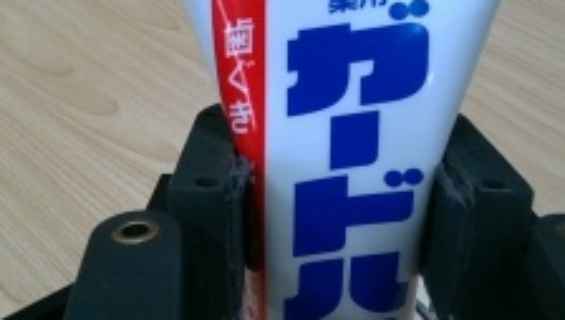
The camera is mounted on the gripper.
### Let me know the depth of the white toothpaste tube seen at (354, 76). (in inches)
3

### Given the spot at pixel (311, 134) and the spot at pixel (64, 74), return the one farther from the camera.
spot at pixel (64, 74)

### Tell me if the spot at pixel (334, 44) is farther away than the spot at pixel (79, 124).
no

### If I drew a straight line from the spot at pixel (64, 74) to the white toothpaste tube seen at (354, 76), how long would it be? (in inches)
11

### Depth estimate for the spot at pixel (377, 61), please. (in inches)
3

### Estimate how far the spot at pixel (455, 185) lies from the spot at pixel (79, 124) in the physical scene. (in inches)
10

